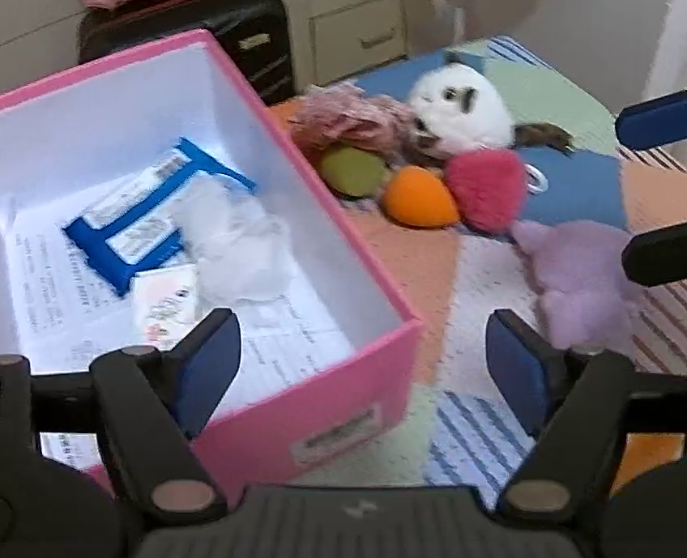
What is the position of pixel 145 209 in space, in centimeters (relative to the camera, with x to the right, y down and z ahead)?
(-14.2, -4.7, 41.6)

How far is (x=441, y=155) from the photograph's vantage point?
0.44 m

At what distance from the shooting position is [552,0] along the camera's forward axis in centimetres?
101.5

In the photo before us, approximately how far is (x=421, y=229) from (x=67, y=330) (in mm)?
256

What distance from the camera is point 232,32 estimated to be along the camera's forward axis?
89.9 cm

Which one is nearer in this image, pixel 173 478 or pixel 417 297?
pixel 173 478

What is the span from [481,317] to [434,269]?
48 millimetres

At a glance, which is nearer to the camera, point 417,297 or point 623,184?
point 417,297

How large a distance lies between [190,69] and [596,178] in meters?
0.33

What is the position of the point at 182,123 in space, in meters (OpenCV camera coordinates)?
(-0.126, -0.118, 0.448)

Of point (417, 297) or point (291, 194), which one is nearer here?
point (291, 194)

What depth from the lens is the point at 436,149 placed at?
1.434ft

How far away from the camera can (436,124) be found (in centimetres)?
42.3

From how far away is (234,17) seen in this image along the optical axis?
35.21 inches

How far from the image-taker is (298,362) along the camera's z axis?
361 mm

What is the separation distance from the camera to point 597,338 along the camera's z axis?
342 mm

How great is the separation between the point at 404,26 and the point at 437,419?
4.118 ft
